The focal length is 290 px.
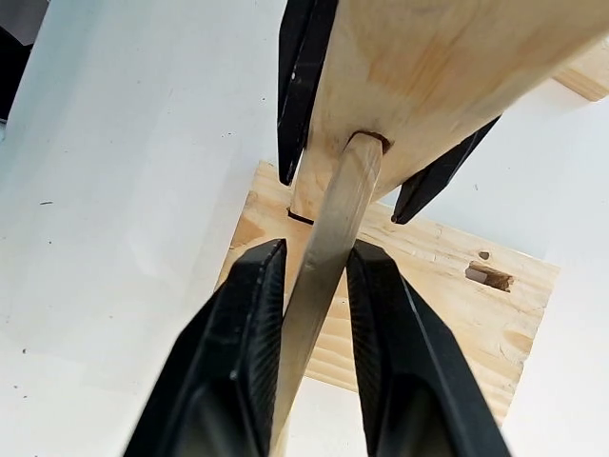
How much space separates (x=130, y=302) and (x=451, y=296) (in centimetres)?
23.7

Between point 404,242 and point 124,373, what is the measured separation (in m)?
0.236

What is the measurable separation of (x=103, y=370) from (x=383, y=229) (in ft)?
0.785

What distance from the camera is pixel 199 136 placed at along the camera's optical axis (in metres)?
0.221

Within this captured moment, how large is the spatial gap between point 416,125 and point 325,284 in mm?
52

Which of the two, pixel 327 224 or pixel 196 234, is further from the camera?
pixel 196 234

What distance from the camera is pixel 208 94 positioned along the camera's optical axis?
220 millimetres

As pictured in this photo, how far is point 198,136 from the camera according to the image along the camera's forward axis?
0.221 m

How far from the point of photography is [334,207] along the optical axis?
0.090m

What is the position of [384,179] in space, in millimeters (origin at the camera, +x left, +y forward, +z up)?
(-27, 108, 21)

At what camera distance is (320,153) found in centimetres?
10.5

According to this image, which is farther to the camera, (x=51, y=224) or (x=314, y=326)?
(x=51, y=224)

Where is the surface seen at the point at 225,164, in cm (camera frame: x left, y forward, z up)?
(6.6, 22.2, 5.6)

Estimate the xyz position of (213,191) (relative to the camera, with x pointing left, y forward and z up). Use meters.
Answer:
(0.075, 0.223, 0.035)

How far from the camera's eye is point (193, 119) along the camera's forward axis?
0.221 m

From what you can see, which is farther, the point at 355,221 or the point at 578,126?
the point at 578,126

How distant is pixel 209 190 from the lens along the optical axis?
223 mm

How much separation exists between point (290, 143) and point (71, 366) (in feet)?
0.837

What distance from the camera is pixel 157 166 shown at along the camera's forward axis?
0.221 metres

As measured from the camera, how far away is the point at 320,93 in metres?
0.080

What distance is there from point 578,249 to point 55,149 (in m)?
0.415
